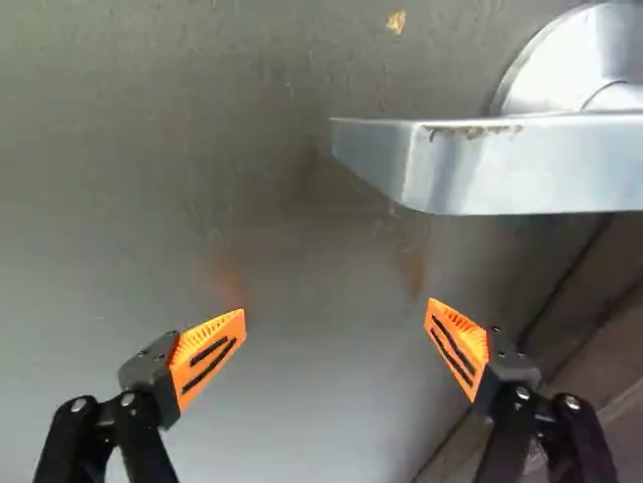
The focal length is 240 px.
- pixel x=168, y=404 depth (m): 0.105
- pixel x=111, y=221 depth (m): 0.128
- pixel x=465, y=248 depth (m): 0.164
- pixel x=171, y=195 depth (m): 0.126
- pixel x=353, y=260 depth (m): 0.158
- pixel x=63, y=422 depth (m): 0.087
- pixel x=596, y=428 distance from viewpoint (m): 0.087
